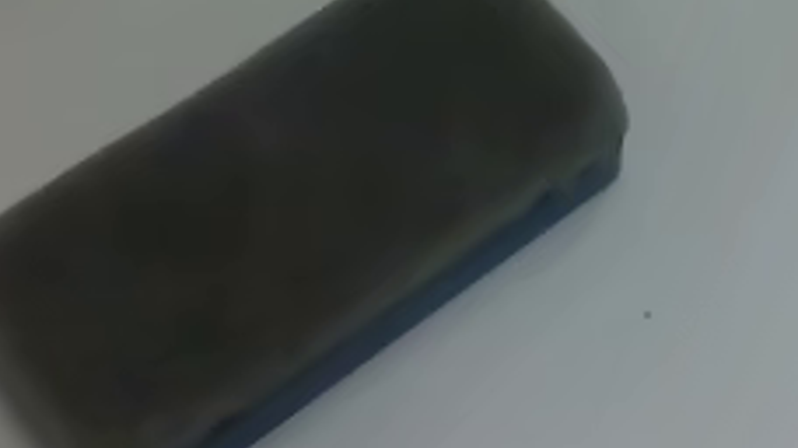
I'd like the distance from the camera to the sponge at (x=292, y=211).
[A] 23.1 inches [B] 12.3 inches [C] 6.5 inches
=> [B]
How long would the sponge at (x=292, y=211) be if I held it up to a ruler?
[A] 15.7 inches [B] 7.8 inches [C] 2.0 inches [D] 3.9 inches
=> [D]
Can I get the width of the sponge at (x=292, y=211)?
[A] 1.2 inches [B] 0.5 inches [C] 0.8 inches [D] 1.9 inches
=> [D]
